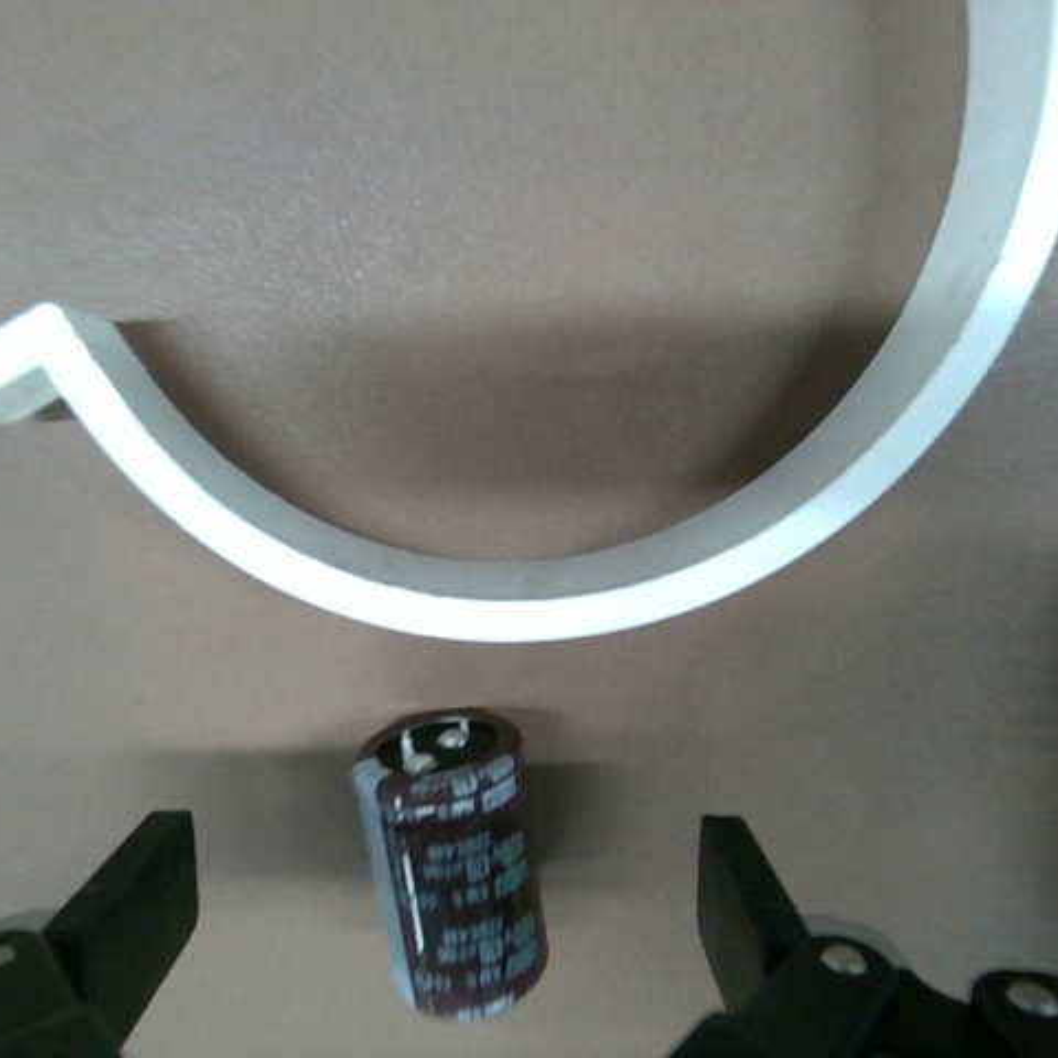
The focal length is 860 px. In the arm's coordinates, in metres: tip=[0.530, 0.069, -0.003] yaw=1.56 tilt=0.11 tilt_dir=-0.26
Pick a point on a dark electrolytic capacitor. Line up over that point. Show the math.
Dark electrolytic capacitor: pixel (437, 781)
Where the gripper would land: (447, 861)
Gap right in the image ~ 0.001 m
Gap up in the image ~ 0.026 m
Image right, in the arm's axes = (cos(yaw), sin(yaw)) = (cos(1.56), sin(1.56)) = (0.011, 1.000)
Image up, in the arm's axes = (-sin(yaw), cos(yaw)) = (-1.000, 0.011)
Move = gap right * image right + gap up * image up = 0.001 * (0.011, 1.000) + 0.026 * (-1.000, 0.011) = (-0.026, 0.001) m
New position = tip + move = (0.530, 0.069) + (-0.026, 0.001) = (0.504, 0.070) m
Length of the move = sqrt((-0.026)**2 + 0.001**2) = 0.026 m
Lined up before moving (within 0.02 m)? 0.026 >= 0.02, so no
